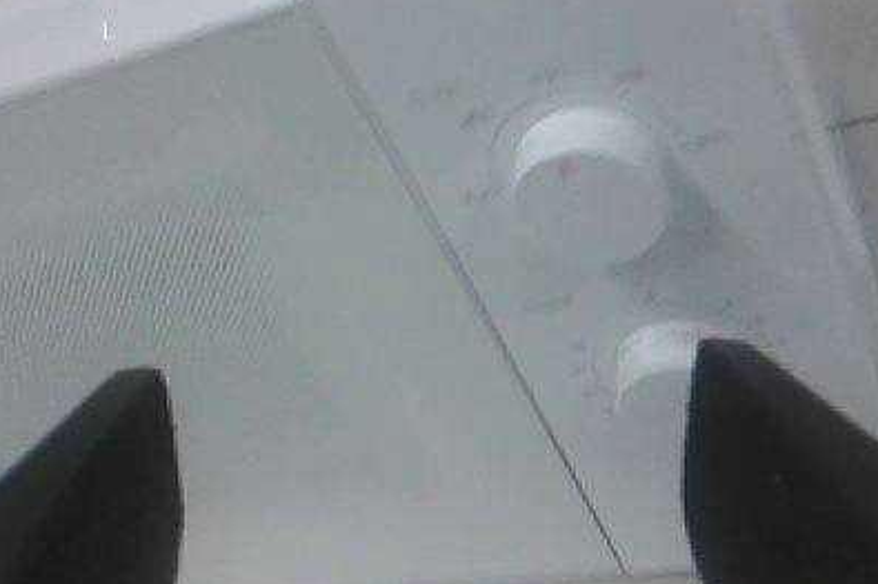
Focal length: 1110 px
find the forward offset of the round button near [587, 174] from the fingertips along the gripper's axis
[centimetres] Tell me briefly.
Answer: 13 centimetres along the approach axis.
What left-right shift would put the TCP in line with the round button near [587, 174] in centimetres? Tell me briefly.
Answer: Estimate: 4 centimetres right.
